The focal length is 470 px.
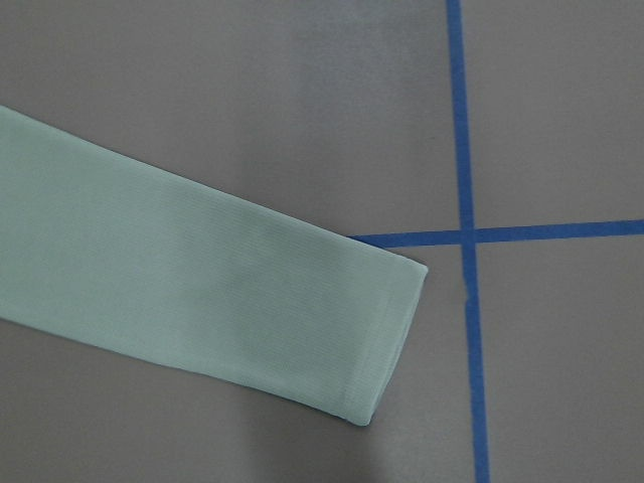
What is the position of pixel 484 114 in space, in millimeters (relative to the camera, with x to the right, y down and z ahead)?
(115, -90, 332)

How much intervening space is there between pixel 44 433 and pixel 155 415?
92mm

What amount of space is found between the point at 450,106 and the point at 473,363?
185 millimetres

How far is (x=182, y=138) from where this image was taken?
354 millimetres

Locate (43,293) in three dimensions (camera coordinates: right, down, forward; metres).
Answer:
(-0.218, 0.042, 0.363)

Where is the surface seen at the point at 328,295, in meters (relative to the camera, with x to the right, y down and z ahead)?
(0.004, 0.041, 0.341)

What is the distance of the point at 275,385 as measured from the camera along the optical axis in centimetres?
34.3

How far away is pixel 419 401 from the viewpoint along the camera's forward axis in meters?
0.334

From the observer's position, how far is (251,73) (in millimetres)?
349

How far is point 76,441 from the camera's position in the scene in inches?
14.15

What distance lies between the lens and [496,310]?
32.9 cm

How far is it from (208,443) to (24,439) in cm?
15.0

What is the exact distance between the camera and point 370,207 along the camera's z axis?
339 millimetres

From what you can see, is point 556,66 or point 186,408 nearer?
point 556,66

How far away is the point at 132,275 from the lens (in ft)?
1.168

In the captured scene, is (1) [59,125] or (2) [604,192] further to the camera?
(1) [59,125]

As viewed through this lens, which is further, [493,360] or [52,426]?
[52,426]

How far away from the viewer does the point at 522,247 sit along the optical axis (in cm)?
32.8

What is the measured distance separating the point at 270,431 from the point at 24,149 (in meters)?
0.291

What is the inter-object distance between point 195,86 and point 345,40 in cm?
11.8

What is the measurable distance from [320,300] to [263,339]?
5.2 centimetres
